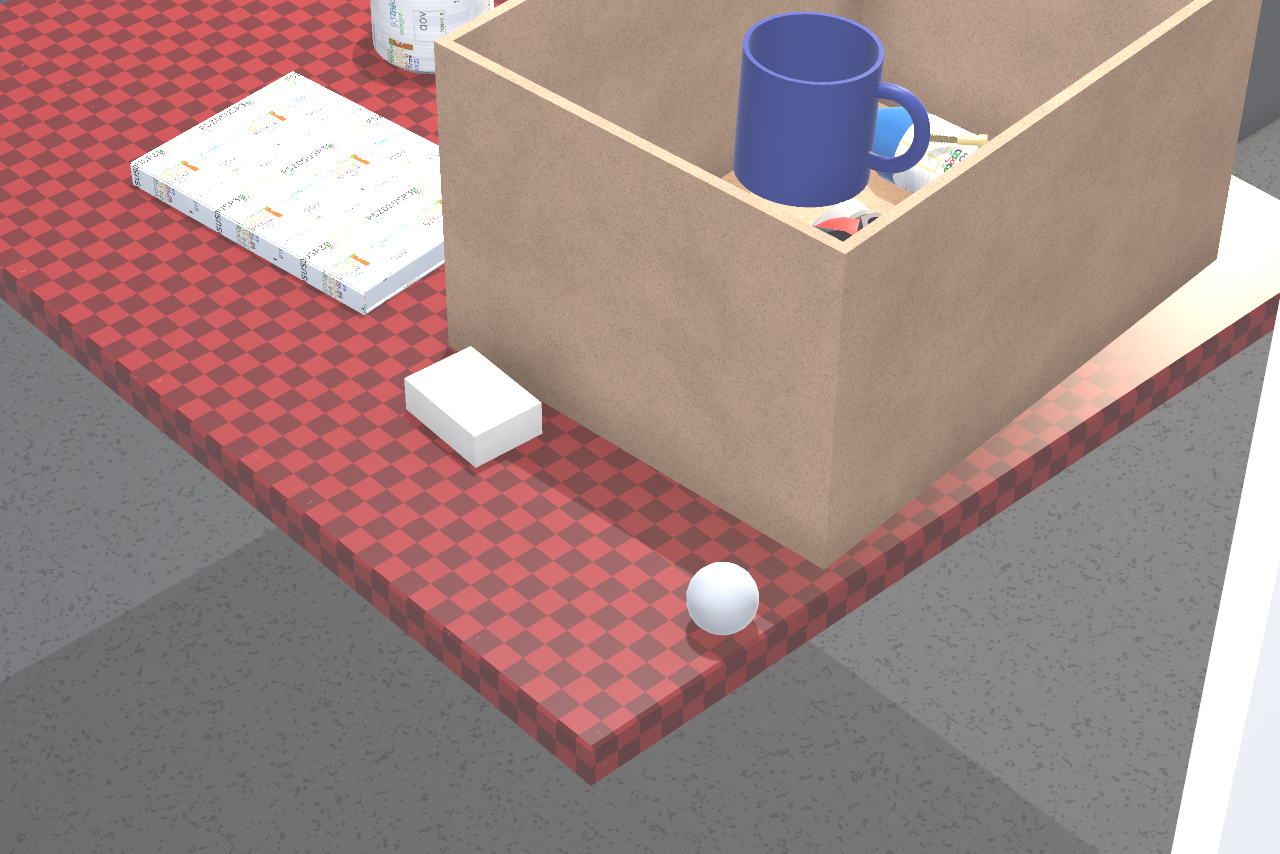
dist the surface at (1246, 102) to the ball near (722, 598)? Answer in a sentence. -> I get 6.0 feet.
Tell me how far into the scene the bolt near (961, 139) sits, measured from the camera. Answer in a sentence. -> It's 5.8 feet away.
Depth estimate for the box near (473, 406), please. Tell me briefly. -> 5.3 feet or so.
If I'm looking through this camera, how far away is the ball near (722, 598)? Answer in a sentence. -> The camera is 4.8 feet from the ball near (722, 598).
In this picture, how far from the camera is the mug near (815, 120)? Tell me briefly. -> Depth: 5.3 feet.
